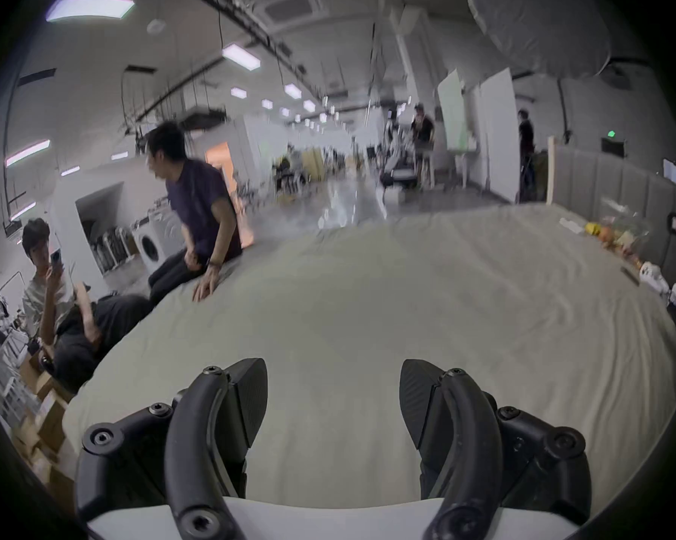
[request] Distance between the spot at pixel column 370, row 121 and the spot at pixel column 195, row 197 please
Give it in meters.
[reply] 6.61 m
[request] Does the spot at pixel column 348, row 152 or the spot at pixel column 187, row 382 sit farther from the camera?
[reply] The spot at pixel column 348, row 152
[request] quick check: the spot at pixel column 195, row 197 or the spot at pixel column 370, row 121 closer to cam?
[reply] The spot at pixel column 195, row 197
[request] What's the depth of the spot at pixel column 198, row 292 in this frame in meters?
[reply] 0.70 m
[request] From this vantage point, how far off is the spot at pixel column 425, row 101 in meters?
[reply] 4.03 m
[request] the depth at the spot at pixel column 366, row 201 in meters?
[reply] 3.69 m
